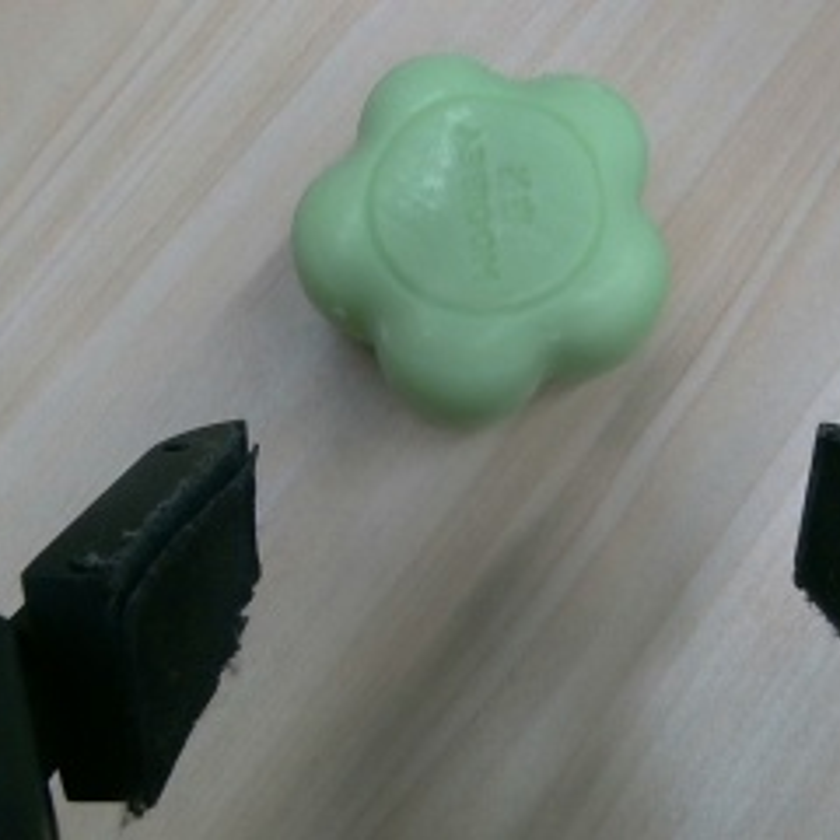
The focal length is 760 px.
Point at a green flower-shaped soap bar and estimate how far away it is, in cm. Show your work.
Location: (481, 243)
Edges: (368, 102), (620, 354)
Span in the image = sqrt((620 - 368)^2 + (354 - 102)^2) = 356 px
Real span: about 6.2 cm
Depth = focal length * real span / span in the image = 760 * 6.2 / 356 = 13.2 cm
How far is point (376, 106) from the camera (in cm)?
13.1
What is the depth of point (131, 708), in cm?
6.7
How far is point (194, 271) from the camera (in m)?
0.160
